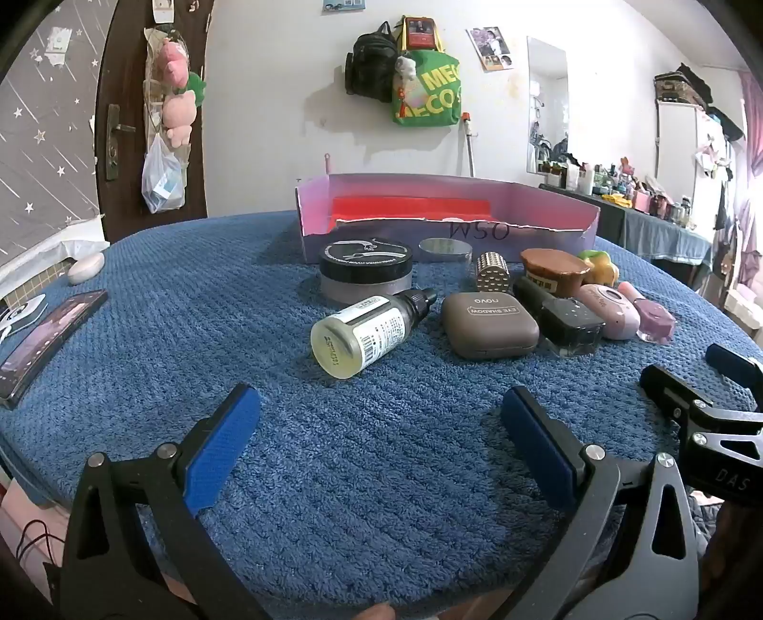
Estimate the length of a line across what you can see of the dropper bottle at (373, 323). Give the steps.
Real size ≈ 2.6 cm
Edge pixels: (363, 300), (387, 352)
Apparent size = √((387 − 363)² + (352 − 300)²) = 57 px
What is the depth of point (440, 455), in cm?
9.1
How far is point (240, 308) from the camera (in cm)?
18.2
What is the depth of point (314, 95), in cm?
113.2
